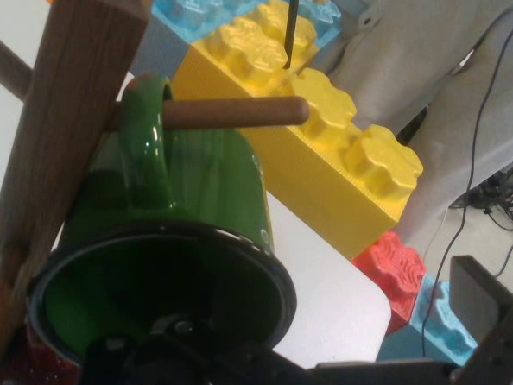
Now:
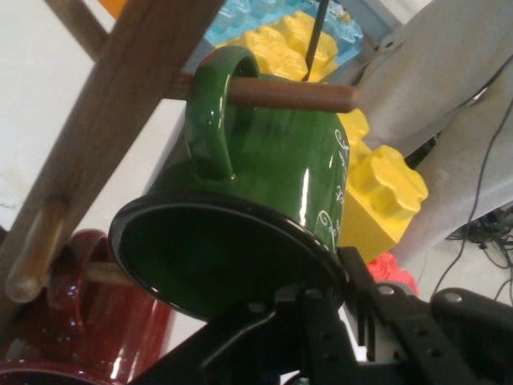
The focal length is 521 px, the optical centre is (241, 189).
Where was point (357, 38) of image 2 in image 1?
[336, 18]
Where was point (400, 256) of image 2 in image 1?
[405, 232]
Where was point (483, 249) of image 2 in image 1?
[488, 213]
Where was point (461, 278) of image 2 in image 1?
[468, 245]
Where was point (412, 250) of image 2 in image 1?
[415, 225]
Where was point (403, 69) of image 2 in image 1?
[384, 45]
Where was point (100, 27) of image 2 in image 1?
[23, 65]
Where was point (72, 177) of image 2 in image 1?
[26, 221]
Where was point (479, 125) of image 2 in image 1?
[467, 93]
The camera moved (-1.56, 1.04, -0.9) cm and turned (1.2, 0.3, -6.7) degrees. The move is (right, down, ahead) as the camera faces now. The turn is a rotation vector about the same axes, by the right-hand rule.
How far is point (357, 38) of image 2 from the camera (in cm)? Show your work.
Same point in image 1: (336, 18)
Lens distortion: small
Corrected for the turn = (336, 18) rotated by (-1.2, -0.3, 6.7) degrees = (351, 42)
Parallax in x = 351 - 357 = -6 px, too small to triangulate
Depth ~ 109.1 cm
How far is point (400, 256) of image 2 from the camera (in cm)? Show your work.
Same point in image 1: (405, 232)
Lens distortion: small
Corrected for the turn = (405, 232) rotated by (-1.2, -0.3, 6.7) degrees = (396, 262)
Parallax in y = 262 - 256 = 6 px, too small to triangulate
Depth ~ 106.4 cm
